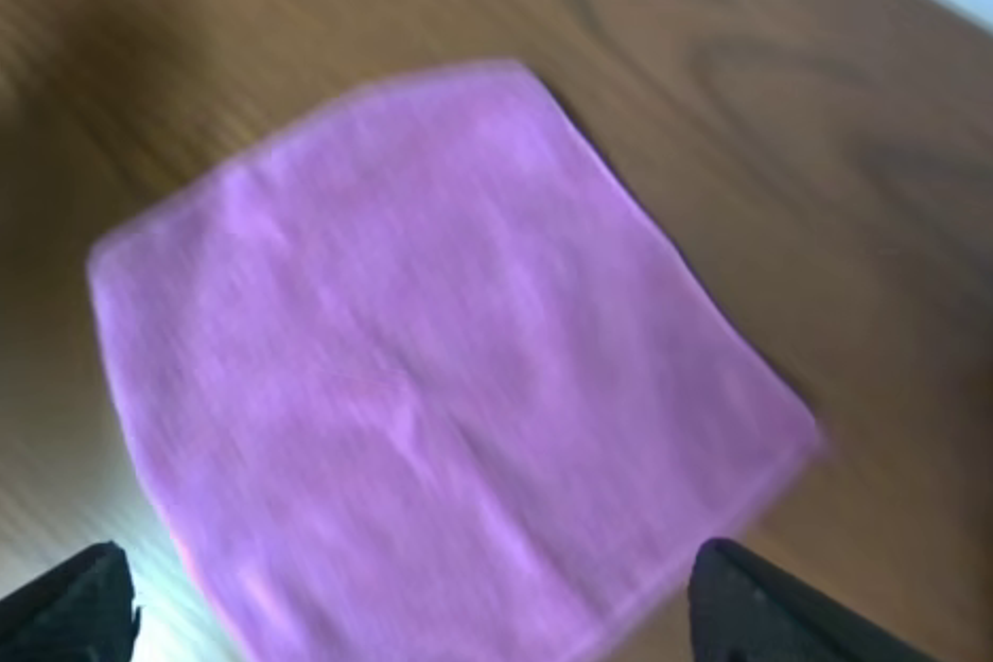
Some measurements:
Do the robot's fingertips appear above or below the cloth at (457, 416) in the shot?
Below

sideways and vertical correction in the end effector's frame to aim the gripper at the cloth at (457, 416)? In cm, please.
Right 2.7 cm / down 11.0 cm

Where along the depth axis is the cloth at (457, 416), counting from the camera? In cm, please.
35.2 cm

